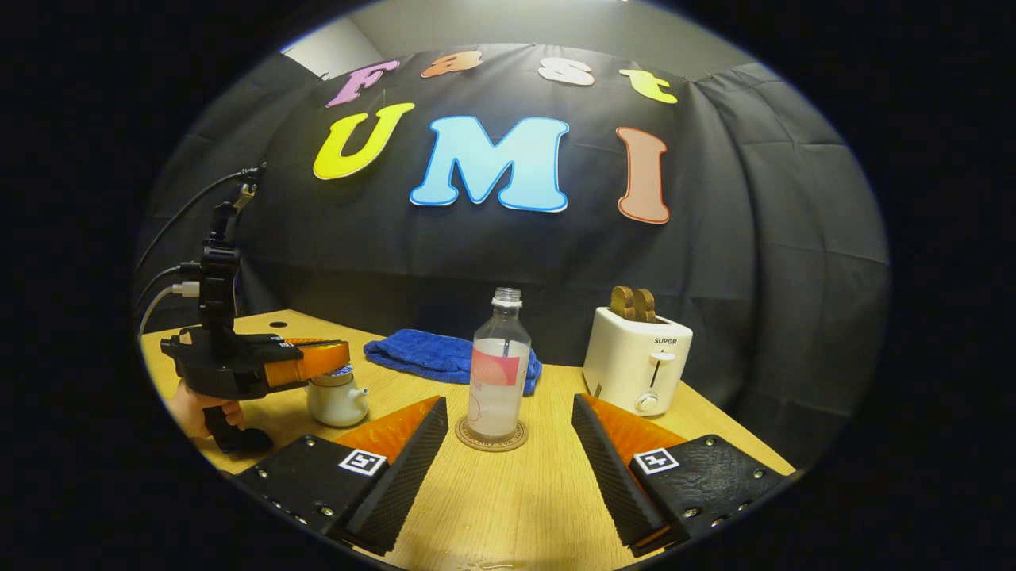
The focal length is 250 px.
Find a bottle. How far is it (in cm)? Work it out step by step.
Pixel: (502, 342)
Endpoints: (471, 361), (527, 367)
Apparent size = √((527 − 471)² + (367 − 361)²) = 56 px
True size ≈ 5.3 cm
Distance = focal length × true size / apparent size = 250 × 5.3 / 56 = 23.7 cm
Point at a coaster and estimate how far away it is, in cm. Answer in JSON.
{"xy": [492, 446], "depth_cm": 23.6}
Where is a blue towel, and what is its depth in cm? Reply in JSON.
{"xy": [421, 354], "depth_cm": 42.5}
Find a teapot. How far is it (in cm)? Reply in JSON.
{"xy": [336, 403], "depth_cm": 20.5}
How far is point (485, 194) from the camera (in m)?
0.51
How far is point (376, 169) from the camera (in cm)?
51.2
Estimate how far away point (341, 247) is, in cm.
53.9
